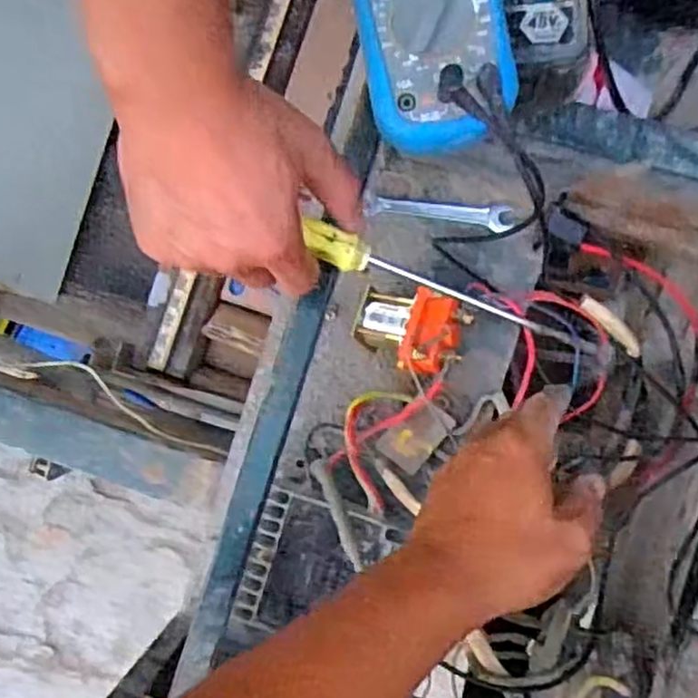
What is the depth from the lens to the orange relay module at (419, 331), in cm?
54.3
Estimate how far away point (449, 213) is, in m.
0.56
